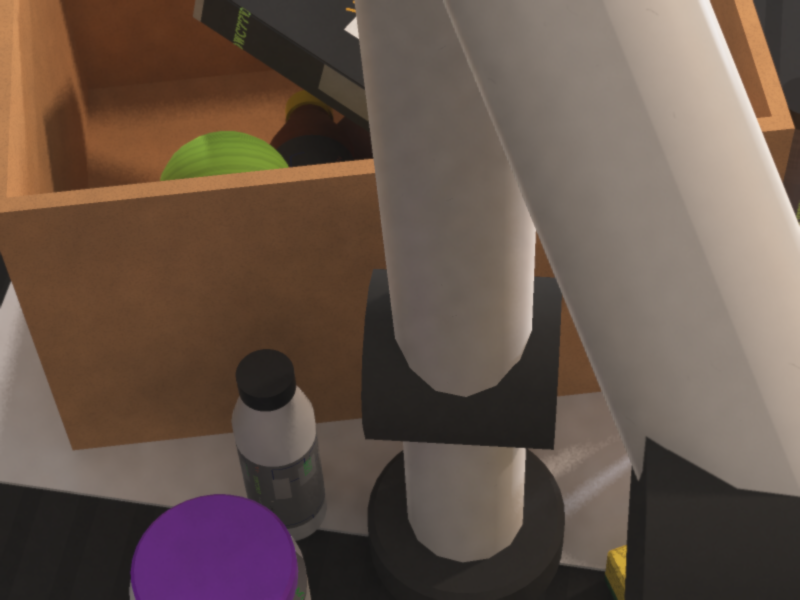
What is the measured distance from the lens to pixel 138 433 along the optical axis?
3.300 ft

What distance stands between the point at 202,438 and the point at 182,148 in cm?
18.7

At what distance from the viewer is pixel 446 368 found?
0.76m

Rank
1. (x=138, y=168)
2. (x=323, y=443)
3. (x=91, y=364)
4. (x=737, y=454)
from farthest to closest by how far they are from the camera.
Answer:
(x=138, y=168) > (x=323, y=443) > (x=91, y=364) > (x=737, y=454)

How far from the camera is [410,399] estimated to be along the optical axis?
786mm

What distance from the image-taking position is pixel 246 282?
0.90 metres

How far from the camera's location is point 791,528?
0.42 meters

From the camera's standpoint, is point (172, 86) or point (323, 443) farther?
point (172, 86)

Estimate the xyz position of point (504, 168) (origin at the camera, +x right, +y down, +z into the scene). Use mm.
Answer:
(38, -48, 619)

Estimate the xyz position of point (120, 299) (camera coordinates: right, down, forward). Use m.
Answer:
(-0.147, 0.000, 0.902)

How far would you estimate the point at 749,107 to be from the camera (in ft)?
1.45

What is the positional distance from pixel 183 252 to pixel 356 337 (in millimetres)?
124

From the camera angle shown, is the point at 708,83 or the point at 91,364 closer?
the point at 708,83

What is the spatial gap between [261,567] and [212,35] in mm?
448

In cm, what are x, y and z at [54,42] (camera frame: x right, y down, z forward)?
(-21.2, -15.8, 105.4)

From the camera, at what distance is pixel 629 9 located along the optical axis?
16.51 inches

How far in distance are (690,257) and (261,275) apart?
0.50m

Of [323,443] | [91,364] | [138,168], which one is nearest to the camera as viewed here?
[91,364]

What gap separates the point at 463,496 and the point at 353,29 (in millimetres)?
265

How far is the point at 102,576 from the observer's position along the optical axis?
96.5cm

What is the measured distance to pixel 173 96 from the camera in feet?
3.86

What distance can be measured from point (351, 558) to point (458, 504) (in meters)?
0.12

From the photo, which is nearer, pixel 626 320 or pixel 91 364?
pixel 626 320
